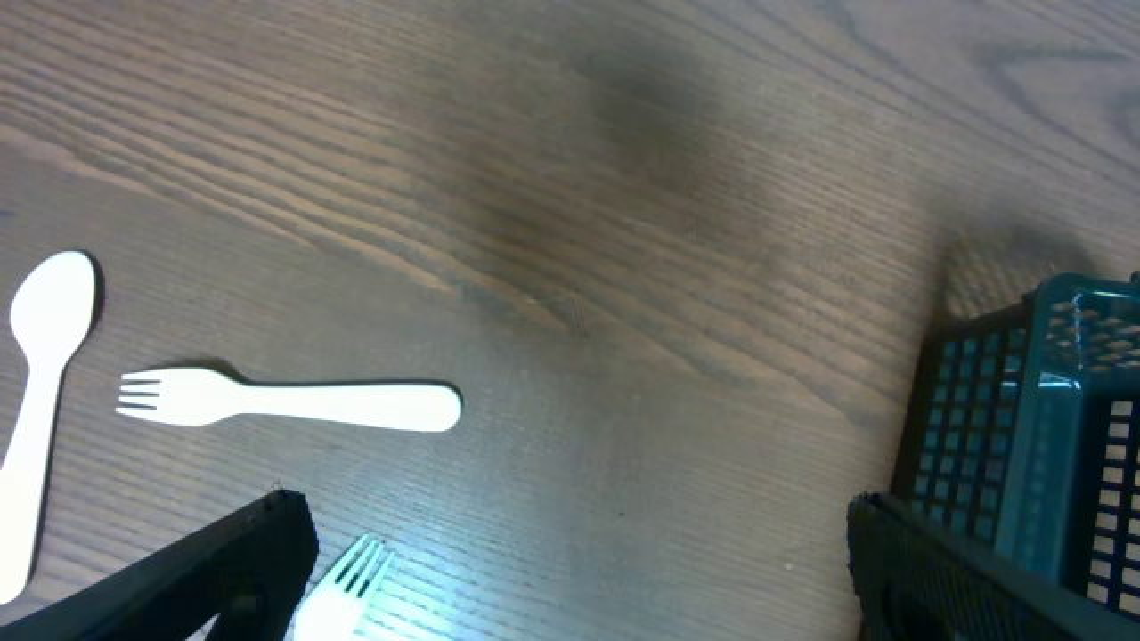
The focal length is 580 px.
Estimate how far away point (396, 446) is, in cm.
28.5
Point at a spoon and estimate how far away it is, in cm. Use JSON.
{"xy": [43, 373], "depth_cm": 27.0}
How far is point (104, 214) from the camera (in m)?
0.283
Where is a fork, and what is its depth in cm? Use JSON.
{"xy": [293, 405], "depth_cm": 28.1}
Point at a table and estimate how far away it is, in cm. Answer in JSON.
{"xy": [579, 579], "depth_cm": 28.7}
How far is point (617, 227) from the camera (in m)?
0.316
